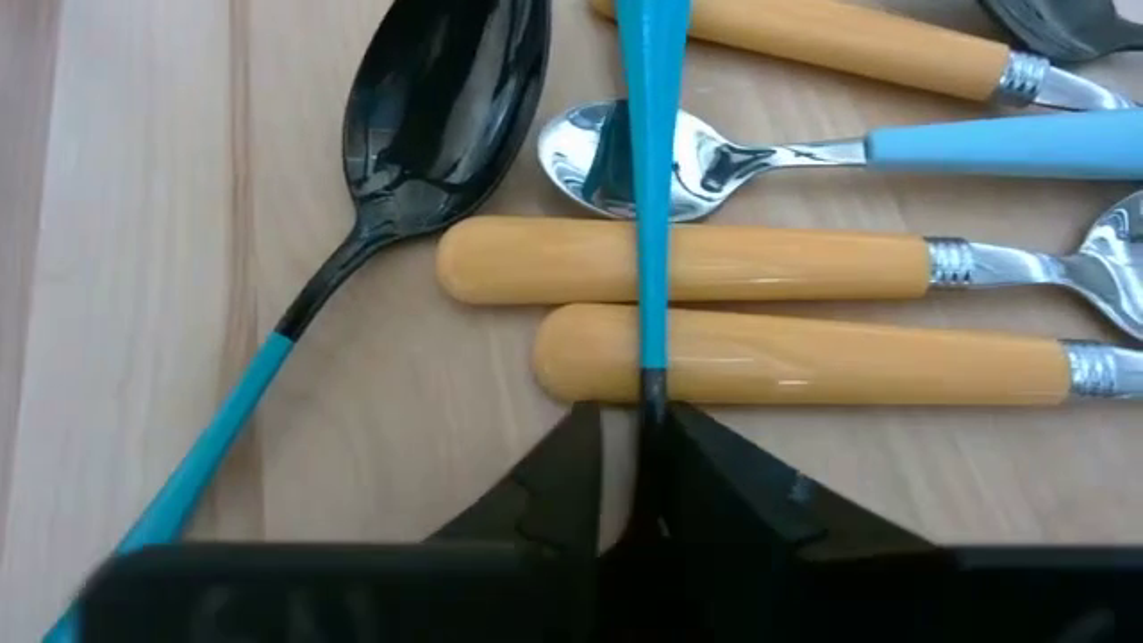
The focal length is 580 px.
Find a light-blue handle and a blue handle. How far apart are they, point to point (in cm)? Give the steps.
Light-blue handle: pixel (1061, 145), depth ≈ 10.8 cm
Blue handle: pixel (652, 34), depth ≈ 10.2 cm
Gap in the image plane ≈ 8.1 cm
Depth gap = 10.8 − 10.2 = 0.6 cm
Total distance = √(gap in the image plane² + depth gap²) = √(8.1² + 0.6²) = 8.1 cm
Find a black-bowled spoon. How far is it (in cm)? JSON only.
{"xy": [450, 74], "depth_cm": 10.2}
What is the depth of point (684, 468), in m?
0.09
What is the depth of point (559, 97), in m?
0.12
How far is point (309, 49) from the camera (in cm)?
12.4
